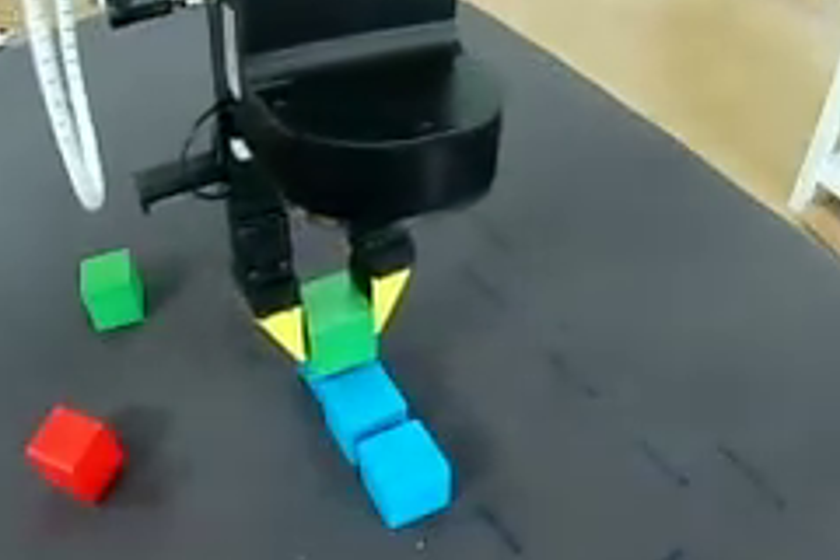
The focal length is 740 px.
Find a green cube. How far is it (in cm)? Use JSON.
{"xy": [341, 320], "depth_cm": 30.9}
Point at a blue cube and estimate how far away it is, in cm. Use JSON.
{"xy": [404, 463], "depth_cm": 30.2}
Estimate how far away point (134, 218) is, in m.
0.432
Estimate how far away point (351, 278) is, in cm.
32.0
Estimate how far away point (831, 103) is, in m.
1.513
